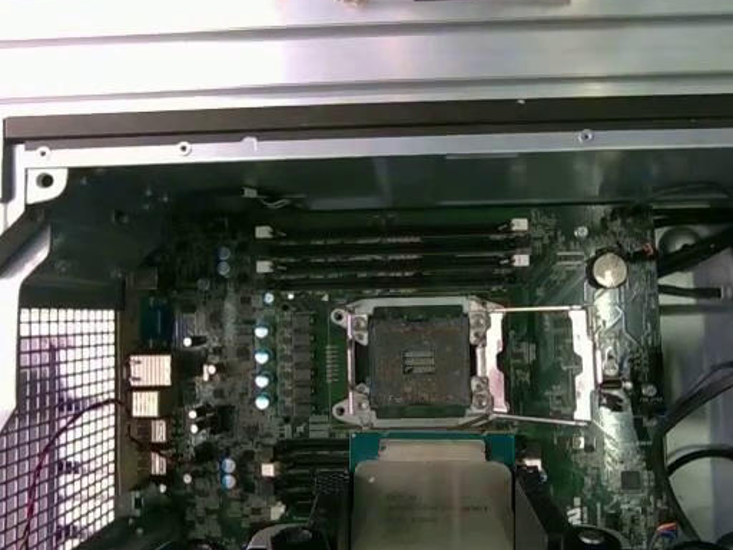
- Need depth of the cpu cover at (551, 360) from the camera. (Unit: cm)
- Roughly 32.9 cm.
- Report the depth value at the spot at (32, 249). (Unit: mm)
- Close to 218 mm.
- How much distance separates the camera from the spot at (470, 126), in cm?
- Looks like 19.0 cm.
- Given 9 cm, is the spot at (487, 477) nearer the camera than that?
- No
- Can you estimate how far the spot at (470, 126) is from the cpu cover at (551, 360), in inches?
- That's roughly 7.3 in.
